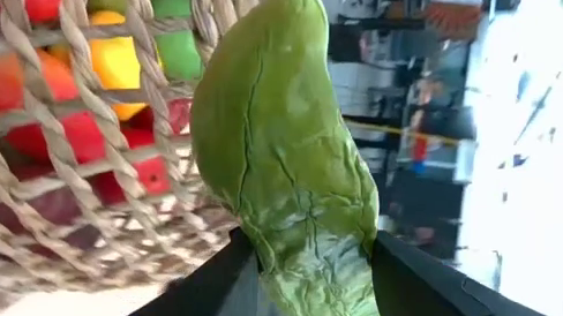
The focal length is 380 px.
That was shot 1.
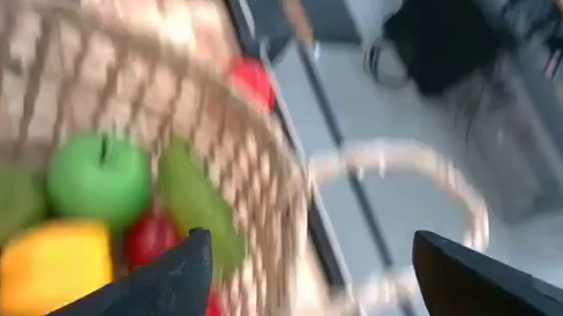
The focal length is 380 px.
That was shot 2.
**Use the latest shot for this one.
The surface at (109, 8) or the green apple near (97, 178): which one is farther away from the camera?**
The surface at (109, 8) is more distant.

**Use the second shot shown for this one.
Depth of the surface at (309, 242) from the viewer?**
Maybe 487 mm.

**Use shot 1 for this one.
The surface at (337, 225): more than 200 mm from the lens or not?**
no

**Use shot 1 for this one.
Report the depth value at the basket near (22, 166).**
That's 146 mm.

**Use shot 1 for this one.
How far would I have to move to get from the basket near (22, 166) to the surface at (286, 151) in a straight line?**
Looks like 119 mm.

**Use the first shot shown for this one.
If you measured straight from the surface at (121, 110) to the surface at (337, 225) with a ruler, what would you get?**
Just about 101 mm.

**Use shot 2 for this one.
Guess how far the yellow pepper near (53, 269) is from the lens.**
Looks like 253 mm.

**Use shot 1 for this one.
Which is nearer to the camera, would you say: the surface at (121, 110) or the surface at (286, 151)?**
It looks like the surface at (286, 151) is nearer.

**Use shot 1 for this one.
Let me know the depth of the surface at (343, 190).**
About 92 mm.

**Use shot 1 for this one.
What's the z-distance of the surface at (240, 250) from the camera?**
It's roughly 88 mm from the lens.

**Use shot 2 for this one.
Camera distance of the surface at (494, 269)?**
Roughly 78 mm.

